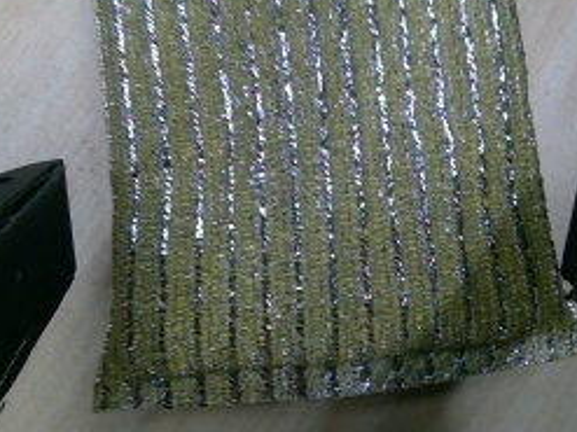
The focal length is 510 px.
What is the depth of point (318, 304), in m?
0.091
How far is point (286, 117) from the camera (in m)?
0.110
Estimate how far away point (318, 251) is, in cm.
9.3
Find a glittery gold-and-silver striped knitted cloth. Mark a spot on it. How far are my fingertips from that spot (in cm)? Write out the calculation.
Where the fingertips would meet: at (317, 181), depth ≈ 11.2 cm
Glittery gold-and-silver striped knitted cloth: at (335, 262), depth ≈ 9.2 cm
Ahead = object depth - fingertip depth = 9.2 - 11.2 = -2.0 cm
Right of the fingertips ≈ 0.1 cm
Down from the fingertips ≈ 1.4 cm
Total distance = sqrt(ahead^2 + right^2 + down^2) = sqrt((-2.0)^2 + 0.1^2 + 1.4^2) = 2.4 cm
